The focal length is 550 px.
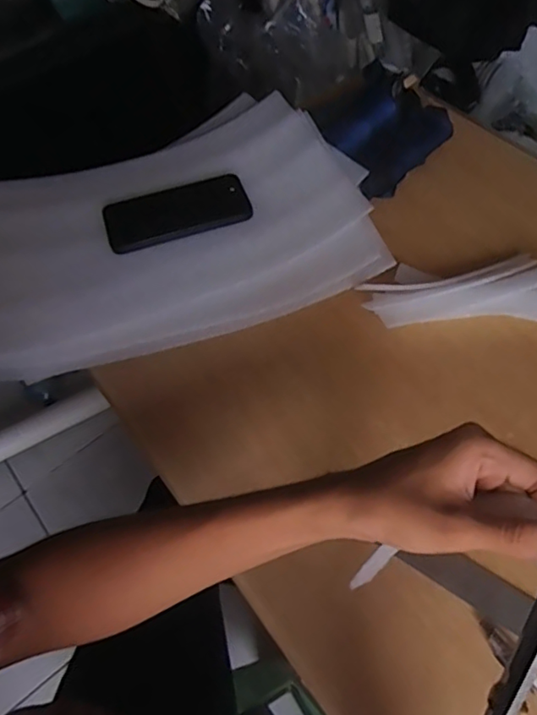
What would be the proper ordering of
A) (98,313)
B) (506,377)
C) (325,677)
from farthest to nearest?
1. (98,313)
2. (506,377)
3. (325,677)

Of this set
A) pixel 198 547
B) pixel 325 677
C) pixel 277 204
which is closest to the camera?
pixel 198 547

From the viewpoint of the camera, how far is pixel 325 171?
0.616 meters

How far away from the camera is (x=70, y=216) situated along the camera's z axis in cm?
64.3

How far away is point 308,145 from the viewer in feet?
2.118

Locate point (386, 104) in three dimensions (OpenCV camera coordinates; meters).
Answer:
(0.142, -0.303, 0.656)

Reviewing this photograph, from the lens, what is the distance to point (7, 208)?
64.3 centimetres

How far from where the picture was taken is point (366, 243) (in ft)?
1.807

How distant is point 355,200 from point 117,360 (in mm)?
294

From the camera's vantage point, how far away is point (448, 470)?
0.282 metres

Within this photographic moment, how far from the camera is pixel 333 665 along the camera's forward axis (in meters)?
0.406

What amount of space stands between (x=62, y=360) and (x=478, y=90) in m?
1.156

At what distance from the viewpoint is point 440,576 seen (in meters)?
0.425

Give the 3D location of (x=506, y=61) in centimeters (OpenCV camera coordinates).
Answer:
(53.0, -65.9, 119.3)

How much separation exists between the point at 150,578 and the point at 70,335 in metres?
0.275

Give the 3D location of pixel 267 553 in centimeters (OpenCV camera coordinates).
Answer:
(0.0, 11.8, 33.5)

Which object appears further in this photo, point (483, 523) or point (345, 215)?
point (345, 215)

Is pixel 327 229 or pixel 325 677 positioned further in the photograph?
pixel 327 229

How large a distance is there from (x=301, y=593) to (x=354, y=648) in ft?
0.184

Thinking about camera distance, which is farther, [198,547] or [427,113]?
[427,113]

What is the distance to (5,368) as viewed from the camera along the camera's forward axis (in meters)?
0.522

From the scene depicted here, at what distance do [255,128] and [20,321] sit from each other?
36.2cm

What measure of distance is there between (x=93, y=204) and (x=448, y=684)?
58.5 centimetres
